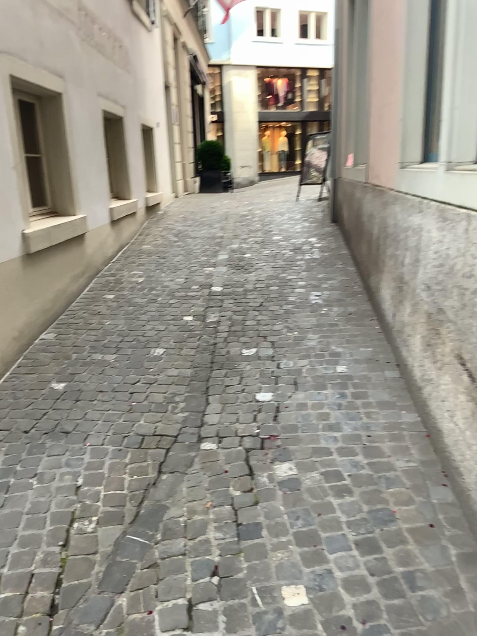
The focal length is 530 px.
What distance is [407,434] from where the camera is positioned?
2.57 m

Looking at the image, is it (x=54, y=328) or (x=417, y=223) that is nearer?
(x=417, y=223)

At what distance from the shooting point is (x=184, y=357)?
11.8 feet

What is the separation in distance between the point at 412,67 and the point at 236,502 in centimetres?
281

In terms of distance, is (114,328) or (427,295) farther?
(114,328)

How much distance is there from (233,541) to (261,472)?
1.43ft

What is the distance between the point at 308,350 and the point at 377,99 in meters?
1.97

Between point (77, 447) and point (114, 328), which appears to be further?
point (114, 328)

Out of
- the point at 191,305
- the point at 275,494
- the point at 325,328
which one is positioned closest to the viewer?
the point at 275,494

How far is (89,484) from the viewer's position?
7.79 feet

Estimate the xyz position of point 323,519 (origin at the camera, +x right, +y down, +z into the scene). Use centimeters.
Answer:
(34, 82, 207)

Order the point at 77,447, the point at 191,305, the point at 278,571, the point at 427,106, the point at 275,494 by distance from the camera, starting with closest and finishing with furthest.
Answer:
the point at 278,571
the point at 275,494
the point at 77,447
the point at 427,106
the point at 191,305

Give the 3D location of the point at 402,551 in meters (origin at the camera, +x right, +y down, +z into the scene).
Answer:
(0.59, 0.86, 1.89)

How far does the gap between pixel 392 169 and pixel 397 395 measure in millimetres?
1614

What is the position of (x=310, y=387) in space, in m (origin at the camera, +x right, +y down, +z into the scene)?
(0.43, 0.45, 3.10)

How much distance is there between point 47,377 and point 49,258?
130 centimetres

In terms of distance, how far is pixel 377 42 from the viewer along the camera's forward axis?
12.7ft

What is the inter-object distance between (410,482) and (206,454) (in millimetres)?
944

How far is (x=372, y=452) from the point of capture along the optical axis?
8.07 ft

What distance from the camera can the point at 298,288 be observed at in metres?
4.88

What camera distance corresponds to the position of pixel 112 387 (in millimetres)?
3225

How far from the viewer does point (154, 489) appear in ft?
7.74

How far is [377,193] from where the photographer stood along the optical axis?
3926 millimetres
